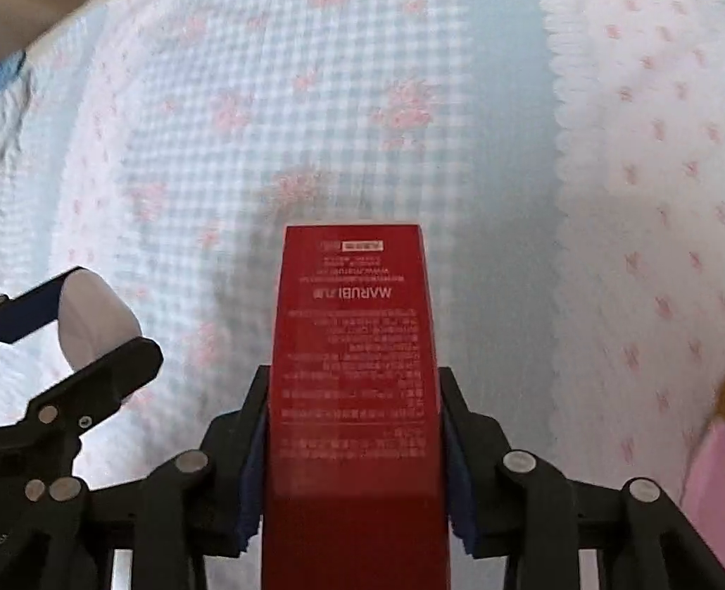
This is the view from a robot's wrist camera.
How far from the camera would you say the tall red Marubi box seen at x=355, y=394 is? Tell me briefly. 9.7 centimetres, roughly.
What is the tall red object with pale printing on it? It is a box, with the brand name Marubi printed on it.
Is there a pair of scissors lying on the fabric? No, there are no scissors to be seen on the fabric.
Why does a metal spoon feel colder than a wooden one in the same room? Metal conducts heat away from your hand faster than wood does, so it feels colder even at the same temperature.
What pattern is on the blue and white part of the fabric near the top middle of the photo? It has a small blue and white check pattern with pink flowers scattered over it.
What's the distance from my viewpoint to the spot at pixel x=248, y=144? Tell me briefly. Depth: 33.7 centimetres.
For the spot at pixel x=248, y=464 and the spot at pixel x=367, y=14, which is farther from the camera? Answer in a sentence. The spot at pixel x=367, y=14 is deeper.
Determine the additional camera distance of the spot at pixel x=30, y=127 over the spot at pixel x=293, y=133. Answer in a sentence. I'd say 18.8 centimetres.
